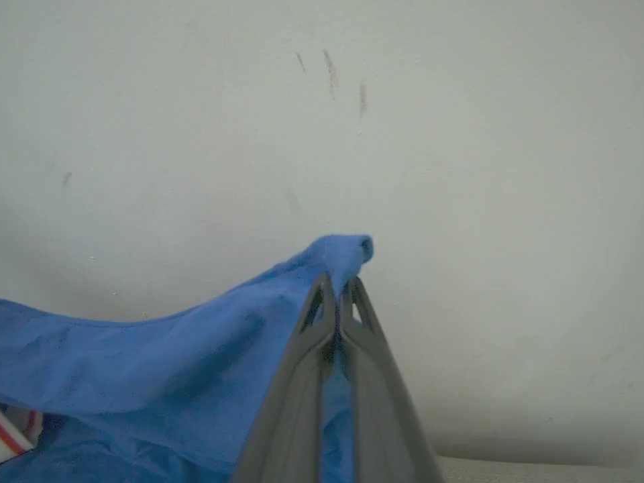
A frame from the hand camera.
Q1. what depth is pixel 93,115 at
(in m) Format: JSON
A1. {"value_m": 0.190}

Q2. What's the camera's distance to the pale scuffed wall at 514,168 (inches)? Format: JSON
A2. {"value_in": 7.2}

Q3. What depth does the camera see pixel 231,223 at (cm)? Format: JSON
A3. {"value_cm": 22.2}

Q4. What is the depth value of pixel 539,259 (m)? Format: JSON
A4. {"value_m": 0.215}

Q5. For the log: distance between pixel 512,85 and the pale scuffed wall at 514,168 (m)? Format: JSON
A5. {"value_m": 0.045}

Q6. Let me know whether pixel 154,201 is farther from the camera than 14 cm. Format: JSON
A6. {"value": true}

